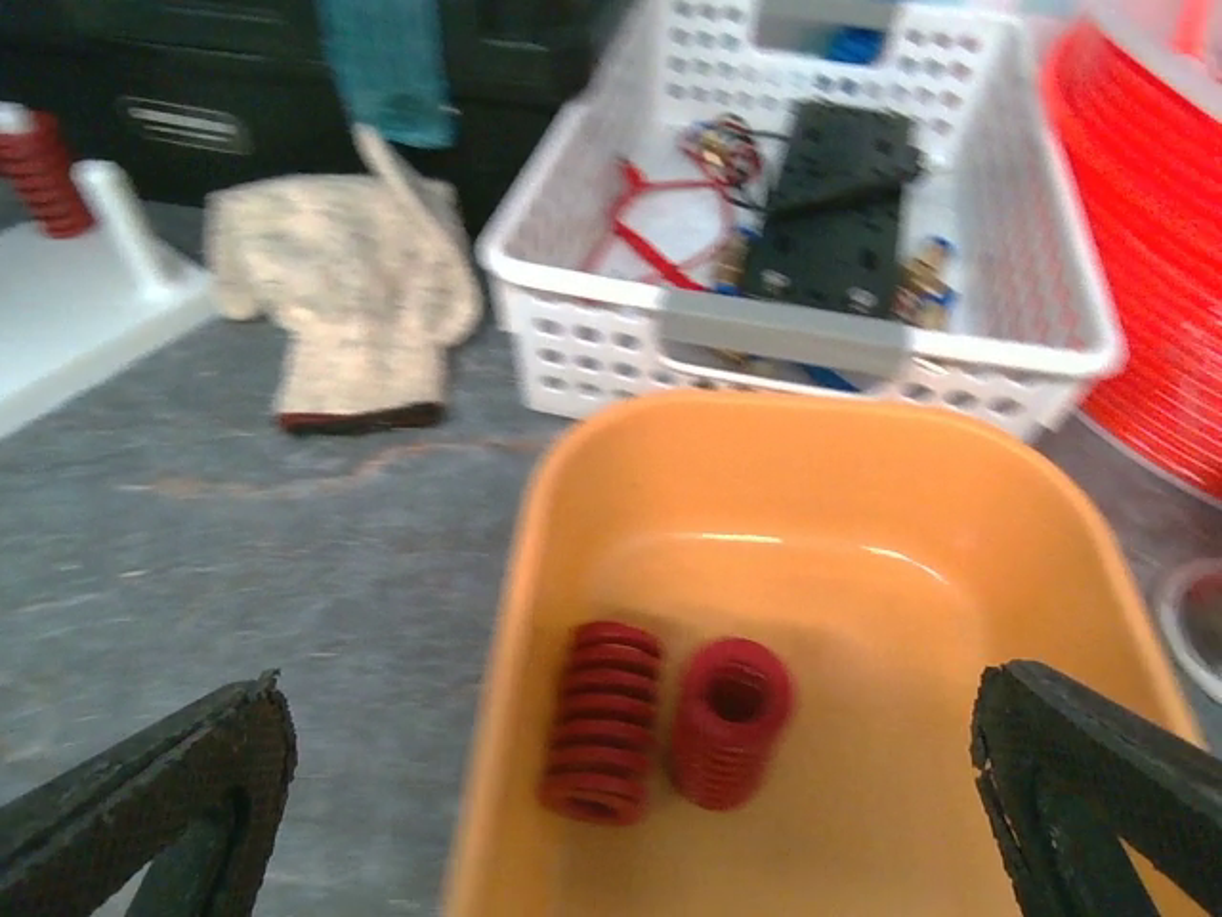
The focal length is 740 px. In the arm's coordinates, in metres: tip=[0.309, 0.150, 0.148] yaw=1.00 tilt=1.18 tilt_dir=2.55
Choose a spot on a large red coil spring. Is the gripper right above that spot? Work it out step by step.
Large red coil spring: at (35, 161)
Going straight down, the gripper lands at: (598, 907)
Error right in the picture ≈ -0.261 m
Error up in the picture ≈ 0.281 m
Picture right, in the arm's axes = (cos(yaw), sin(yaw)) = (cos(1.00), sin(1.00)) = (0.540, 0.841)
Picture up, in the arm's axes = (-sin(yaw), cos(yaw)) = (-0.841, 0.540)
Move = error right × picture right + error up × picture up = -0.261 × (0.540, 0.841) + 0.281 × (-0.841, 0.540) = (-0.377, -0.068) m
New position = tip + move = (0.309, 0.150) + (-0.377, -0.068) = (-0.068, 0.082) m
Distance to move = √((-0.377)² + (-0.068)²) = 0.383 m
Lined up (within 0.02 m)? 0.383 ≥ 0.02, so no
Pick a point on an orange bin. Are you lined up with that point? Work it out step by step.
Orange bin: at (892, 545)
Going straight down, the gripper lands at: (598, 907)
Error right in the picture ≈ 0.104 m
Error up in the picture ≈ 0.112 m
Picture right, in the arm's axes = (cos(yaw), sin(yaw)) = (cos(1.00), sin(1.00)) = (0.540, 0.841)
Picture up, in the arm's axes = (-sin(yaw), cos(yaw)) = (-0.841, 0.540)
Move = error right × picture right + error up × picture up = 0.104 × (0.540, 0.841) + 0.112 × (-0.841, 0.540) = (-0.038, 0.148) m
New position = tip + move = (0.309, 0.150) + (-0.038, 0.148) = (0.271, 0.298) m
Distance to move = √((-0.038)² + 0.148²) = 0.153 m
Lined up (within 0.02 m)? 0.153 ≥ 0.02, so no
